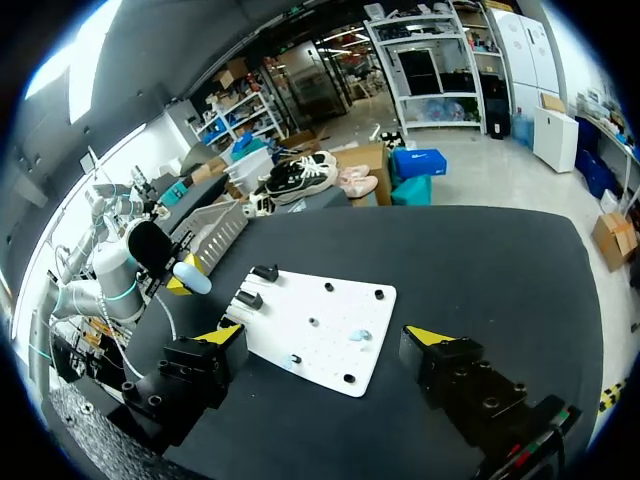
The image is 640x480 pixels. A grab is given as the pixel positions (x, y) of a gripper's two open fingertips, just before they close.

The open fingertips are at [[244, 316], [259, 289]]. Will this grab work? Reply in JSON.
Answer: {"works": true}

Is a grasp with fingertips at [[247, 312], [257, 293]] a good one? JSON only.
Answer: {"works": true}

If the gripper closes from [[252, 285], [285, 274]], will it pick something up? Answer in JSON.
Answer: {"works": false, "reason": "slips"}

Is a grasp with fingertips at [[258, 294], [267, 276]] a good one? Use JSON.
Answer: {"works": false, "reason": "finger_hits_object"}

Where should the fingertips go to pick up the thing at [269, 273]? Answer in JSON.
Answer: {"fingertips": [[254, 278], [287, 268]]}

